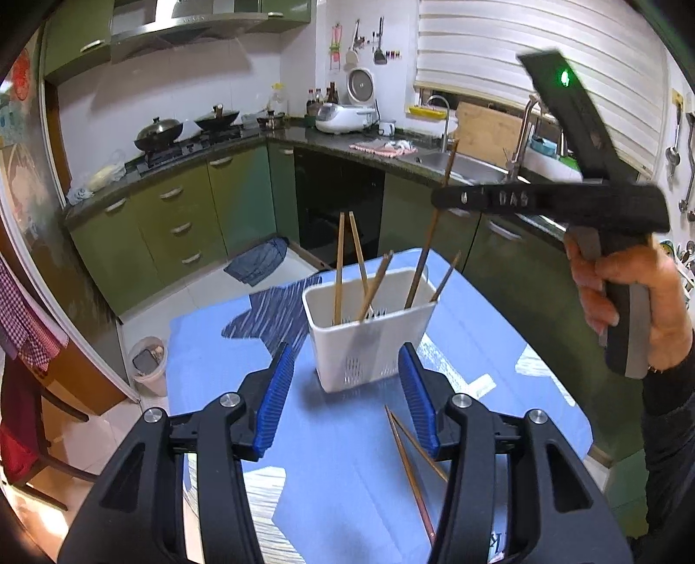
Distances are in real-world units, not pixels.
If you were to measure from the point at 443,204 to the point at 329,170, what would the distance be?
43.31 inches

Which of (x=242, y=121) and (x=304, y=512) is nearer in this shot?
(x=304, y=512)

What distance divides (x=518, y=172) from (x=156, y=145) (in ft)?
6.216

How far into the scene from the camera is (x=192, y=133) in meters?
1.454

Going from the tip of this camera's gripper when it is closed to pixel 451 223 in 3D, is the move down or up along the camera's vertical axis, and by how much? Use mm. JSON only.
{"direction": "up", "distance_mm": 245}

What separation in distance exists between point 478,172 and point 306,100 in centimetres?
139.2

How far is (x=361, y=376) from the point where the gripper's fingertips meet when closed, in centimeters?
23.7

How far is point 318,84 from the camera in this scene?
1.486 m

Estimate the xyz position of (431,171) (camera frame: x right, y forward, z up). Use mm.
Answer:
(311, 874, 410)

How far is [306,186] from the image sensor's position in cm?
136.4

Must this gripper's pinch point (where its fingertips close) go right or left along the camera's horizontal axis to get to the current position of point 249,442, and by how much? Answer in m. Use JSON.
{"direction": "left", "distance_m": 0.028}

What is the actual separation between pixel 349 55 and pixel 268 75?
731 mm

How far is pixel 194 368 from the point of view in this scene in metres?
0.376

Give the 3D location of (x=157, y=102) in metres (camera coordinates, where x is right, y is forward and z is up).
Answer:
(-1.247, 1.124, 1.210)

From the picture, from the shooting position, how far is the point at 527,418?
0.065 metres

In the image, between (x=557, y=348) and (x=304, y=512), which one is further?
(x=557, y=348)

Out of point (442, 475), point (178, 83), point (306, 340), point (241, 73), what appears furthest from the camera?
point (241, 73)

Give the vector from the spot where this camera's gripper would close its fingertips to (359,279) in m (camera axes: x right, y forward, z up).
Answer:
(0.017, 0.176, 0.040)

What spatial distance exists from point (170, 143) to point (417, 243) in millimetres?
1487

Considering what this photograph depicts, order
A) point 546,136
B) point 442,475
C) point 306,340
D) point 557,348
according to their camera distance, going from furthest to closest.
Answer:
point 546,136 > point 557,348 > point 306,340 > point 442,475

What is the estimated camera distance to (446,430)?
0.070 metres

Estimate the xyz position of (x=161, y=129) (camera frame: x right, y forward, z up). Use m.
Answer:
(-1.018, 1.032, 0.855)

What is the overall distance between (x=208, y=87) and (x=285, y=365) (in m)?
2.105

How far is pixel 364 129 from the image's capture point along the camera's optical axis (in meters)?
1.391

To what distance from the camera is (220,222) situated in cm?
150.2

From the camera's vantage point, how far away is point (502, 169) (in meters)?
1.007
